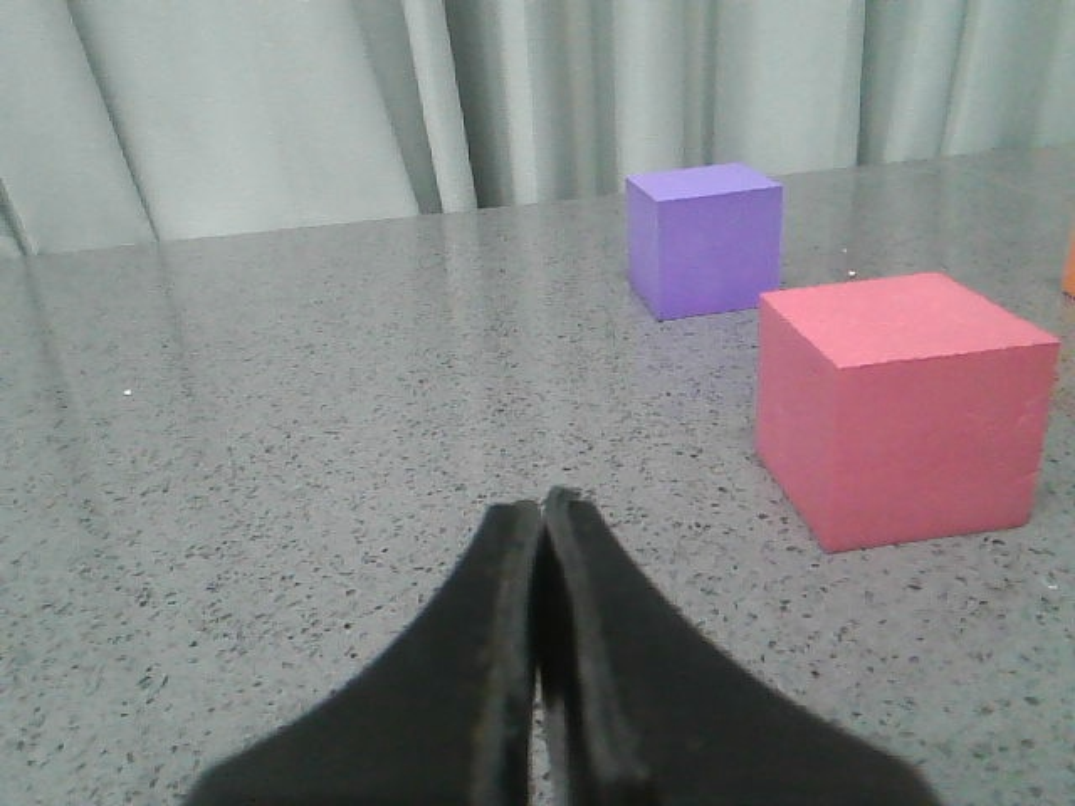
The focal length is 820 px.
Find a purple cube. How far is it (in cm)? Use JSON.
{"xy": [704, 239], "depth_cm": 38.7}
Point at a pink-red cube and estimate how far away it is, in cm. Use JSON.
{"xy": [901, 405], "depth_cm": 21.7}
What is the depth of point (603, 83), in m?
0.643
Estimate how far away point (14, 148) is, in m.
0.583
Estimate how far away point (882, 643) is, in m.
0.203
